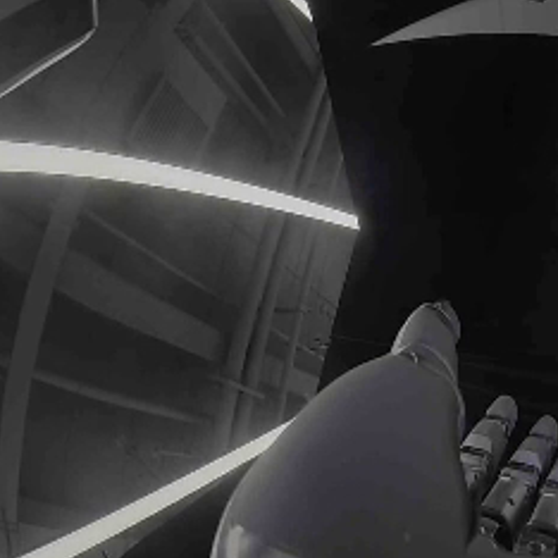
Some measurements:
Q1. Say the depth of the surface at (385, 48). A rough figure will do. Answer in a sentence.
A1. That's 113 cm.

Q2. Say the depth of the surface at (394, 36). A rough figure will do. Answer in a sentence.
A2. That's 107 cm.

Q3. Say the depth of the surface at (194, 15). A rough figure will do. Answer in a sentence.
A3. That's 239 cm.

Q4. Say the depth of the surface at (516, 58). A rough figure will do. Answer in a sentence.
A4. That's 79 cm.

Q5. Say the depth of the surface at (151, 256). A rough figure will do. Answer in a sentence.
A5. That's 240 cm.

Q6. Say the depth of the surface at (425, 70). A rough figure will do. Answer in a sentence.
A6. That's 106 cm.

